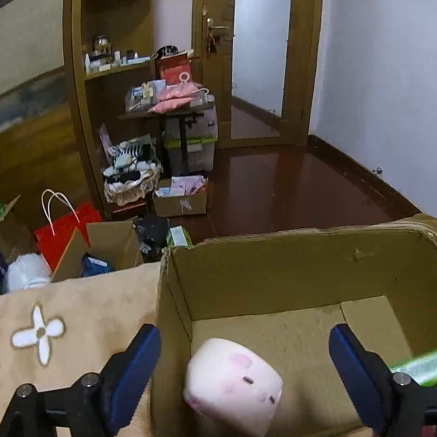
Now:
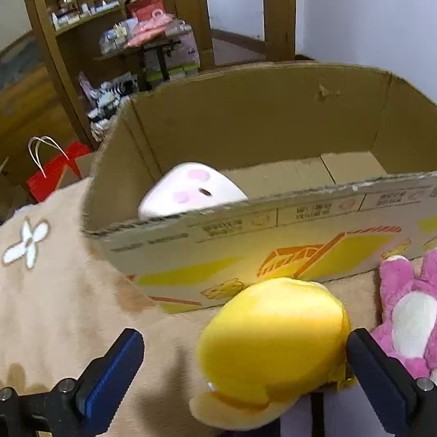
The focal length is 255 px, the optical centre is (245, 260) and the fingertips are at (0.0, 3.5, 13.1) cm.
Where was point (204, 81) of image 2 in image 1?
[247, 244]
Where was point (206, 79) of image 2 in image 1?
[249, 242]
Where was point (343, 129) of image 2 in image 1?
[365, 281]
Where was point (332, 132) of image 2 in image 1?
[355, 284]
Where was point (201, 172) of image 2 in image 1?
[243, 358]
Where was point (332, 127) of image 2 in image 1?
[356, 281]
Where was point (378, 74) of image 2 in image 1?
[410, 233]
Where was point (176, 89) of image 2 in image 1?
[218, 248]
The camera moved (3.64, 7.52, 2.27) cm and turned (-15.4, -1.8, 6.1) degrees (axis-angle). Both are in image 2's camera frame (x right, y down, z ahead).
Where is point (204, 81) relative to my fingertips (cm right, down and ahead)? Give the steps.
Same point in image 1: (247, 244)
Lens distortion: too large to triangulate
Estimated depth ≈ 16.0 cm
Right of the camera ≈ -3.2 cm
Down from the camera ≈ -13.8 cm
From the fingertips = (right, down, depth) - fingertips = (-3.2, -13.8, 16.0) - (0.0, 3.5, 13.1) = (-3.2, -17.3, 2.9) cm
Would the fingertips close on that exact spot? no
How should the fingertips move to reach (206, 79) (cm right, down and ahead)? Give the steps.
Same point in image 1: (249, 242)
Lens distortion: too large to triangulate
Estimated depth ≈ 15.9 cm
Right of the camera ≈ -3.0 cm
Down from the camera ≈ -14.0 cm
From the fingertips = (right, down, depth) - fingertips = (-3.0, -14.0, 15.9) - (0.0, 3.5, 13.1) = (-3.0, -17.5, 2.8) cm
Would the fingertips close on that exact spot? no
